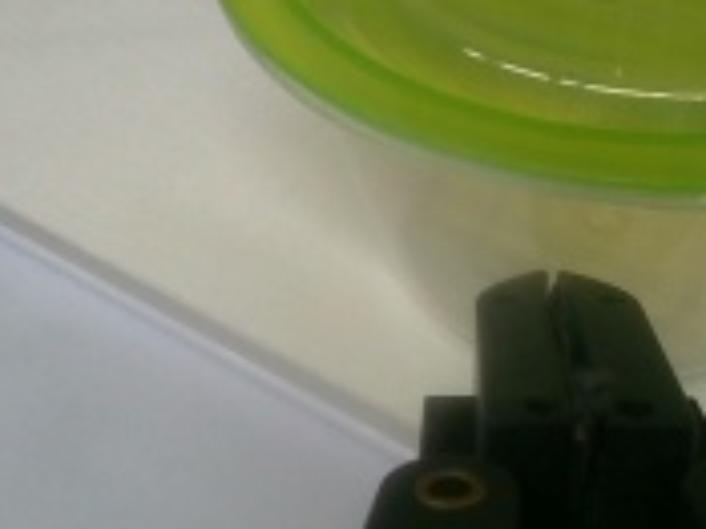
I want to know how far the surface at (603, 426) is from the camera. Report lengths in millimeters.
74 mm.
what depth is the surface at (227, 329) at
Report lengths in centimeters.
15.6 cm.
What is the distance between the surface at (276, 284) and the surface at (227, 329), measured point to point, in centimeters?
1.2 cm.
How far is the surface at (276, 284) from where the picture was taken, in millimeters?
159 mm.
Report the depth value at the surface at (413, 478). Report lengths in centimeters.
7.3 cm.
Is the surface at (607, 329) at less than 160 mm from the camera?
Yes.
